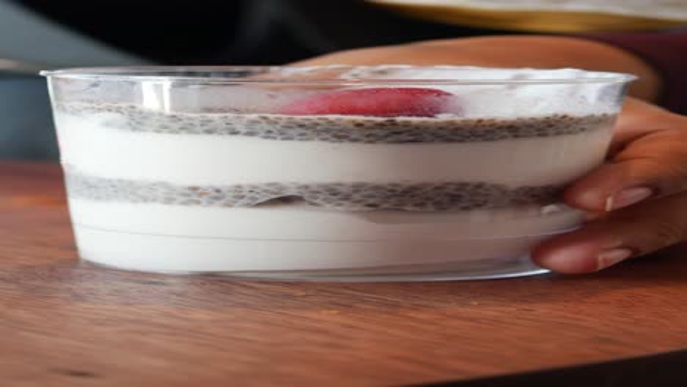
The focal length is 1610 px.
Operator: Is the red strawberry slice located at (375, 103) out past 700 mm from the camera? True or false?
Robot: False.
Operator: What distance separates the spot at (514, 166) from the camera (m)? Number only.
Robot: 0.293
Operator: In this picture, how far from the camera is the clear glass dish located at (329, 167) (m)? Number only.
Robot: 0.282
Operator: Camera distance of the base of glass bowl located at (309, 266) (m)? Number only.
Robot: 0.290
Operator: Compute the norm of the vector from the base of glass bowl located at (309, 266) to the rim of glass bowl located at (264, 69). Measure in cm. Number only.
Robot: 6.5
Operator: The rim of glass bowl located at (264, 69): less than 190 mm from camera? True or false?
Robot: False.
